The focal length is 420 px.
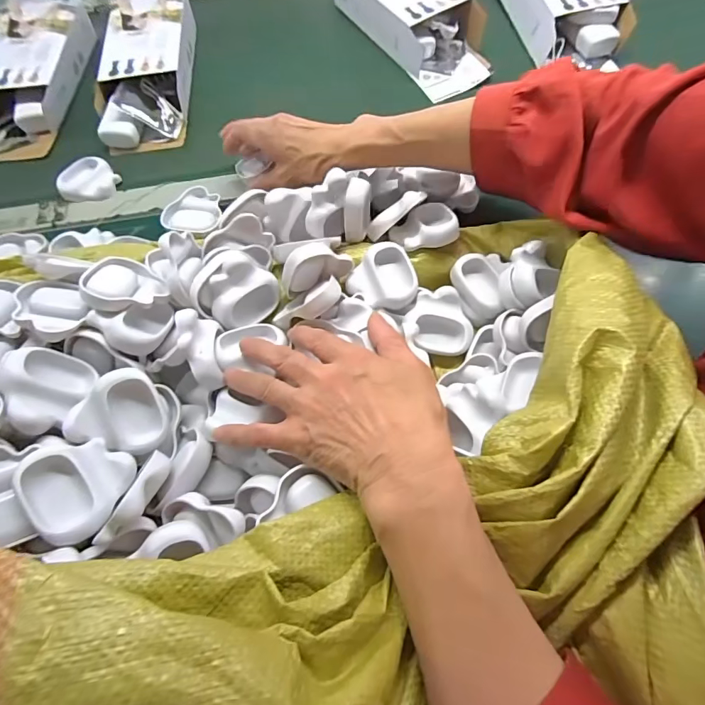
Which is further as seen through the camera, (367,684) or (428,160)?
(428,160)

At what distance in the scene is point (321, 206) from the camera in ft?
1.258

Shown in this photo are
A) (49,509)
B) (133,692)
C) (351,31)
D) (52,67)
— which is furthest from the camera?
(351,31)

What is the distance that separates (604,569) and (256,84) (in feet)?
2.427

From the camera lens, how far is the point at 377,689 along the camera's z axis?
0.191m

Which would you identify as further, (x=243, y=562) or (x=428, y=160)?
(x=428, y=160)

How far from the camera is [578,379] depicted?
23.4 cm

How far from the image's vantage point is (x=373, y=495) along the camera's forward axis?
0.228m

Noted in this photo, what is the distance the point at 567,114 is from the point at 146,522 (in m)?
0.407

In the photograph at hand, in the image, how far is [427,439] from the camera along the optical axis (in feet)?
0.773

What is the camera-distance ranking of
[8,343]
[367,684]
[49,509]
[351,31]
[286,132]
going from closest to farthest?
[367,684], [49,509], [8,343], [286,132], [351,31]

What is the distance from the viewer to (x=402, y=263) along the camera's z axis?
0.391 m

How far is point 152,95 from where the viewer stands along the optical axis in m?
0.520

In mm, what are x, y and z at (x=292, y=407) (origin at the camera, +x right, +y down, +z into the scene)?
(-38, 36, 274)

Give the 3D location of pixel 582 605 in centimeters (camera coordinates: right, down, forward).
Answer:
(11.7, 12.8, 21.5)

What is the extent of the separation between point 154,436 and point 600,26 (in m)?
0.680

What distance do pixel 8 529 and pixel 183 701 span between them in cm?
17.8

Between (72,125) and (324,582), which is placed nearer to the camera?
(324,582)

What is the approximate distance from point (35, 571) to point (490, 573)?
196mm

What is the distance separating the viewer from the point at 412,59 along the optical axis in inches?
20.89

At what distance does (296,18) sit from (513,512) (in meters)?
0.731

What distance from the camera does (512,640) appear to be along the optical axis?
0.203 m

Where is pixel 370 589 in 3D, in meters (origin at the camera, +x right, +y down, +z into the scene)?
(0.010, 0.128, 0.229)
